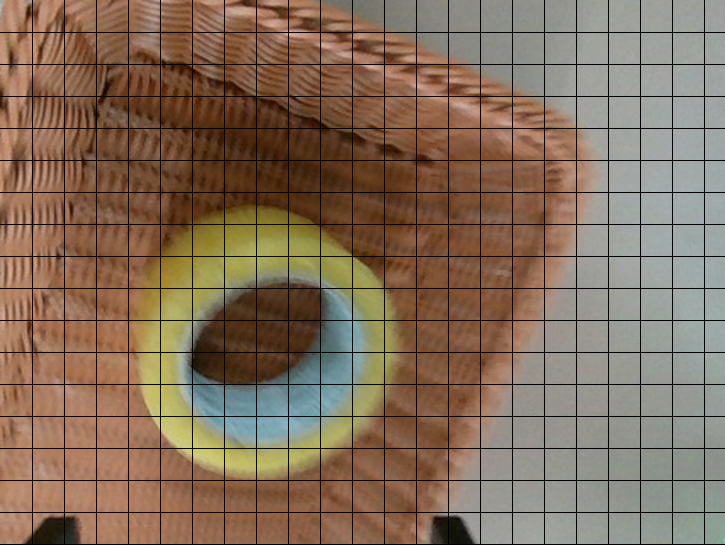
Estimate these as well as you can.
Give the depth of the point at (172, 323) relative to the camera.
0.251m
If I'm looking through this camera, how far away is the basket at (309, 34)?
0.231m
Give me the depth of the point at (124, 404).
0.308m
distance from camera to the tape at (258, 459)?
0.285m
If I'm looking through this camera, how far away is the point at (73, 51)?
0.230m
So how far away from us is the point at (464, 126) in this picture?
0.285m
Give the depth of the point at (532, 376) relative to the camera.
0.399m
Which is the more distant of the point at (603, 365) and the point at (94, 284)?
The point at (603, 365)
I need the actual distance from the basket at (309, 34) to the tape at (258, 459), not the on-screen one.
0.176m
